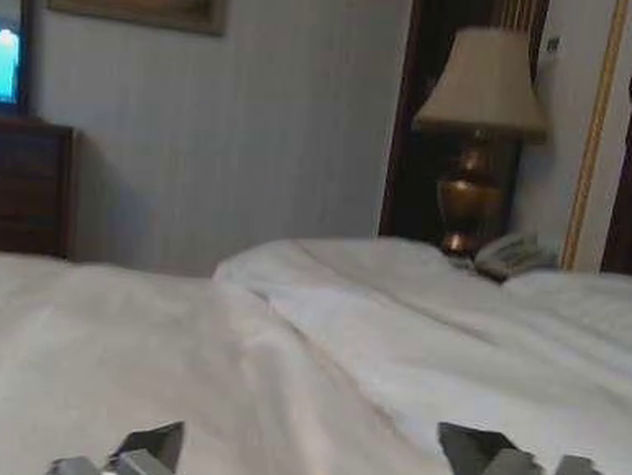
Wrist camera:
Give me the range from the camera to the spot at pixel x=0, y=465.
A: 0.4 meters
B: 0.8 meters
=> A
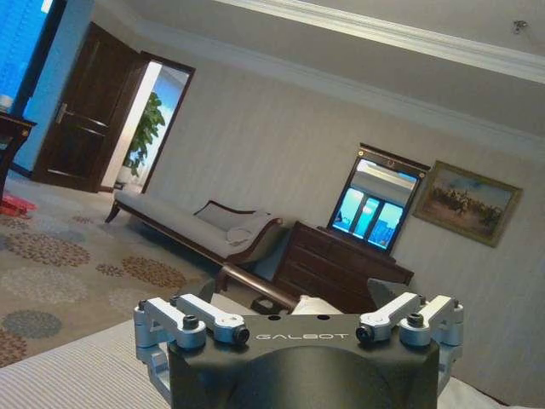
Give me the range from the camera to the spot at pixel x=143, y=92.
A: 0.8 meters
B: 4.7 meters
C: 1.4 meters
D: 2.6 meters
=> B
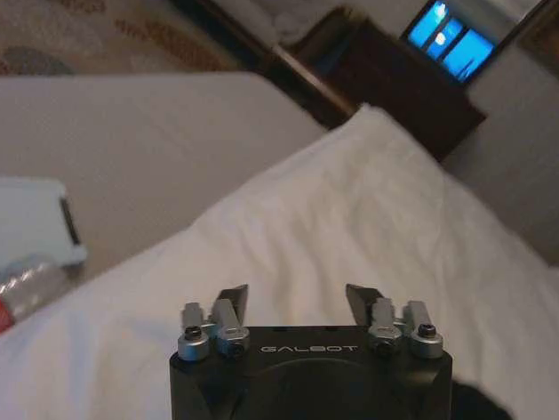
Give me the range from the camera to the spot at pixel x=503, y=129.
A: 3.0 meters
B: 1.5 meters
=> A
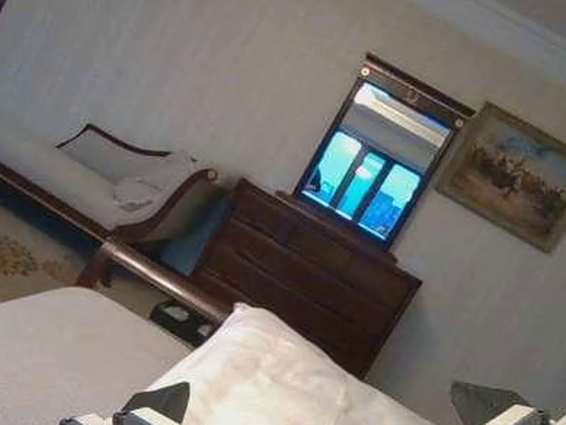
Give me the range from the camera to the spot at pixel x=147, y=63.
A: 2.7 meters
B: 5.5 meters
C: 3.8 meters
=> C
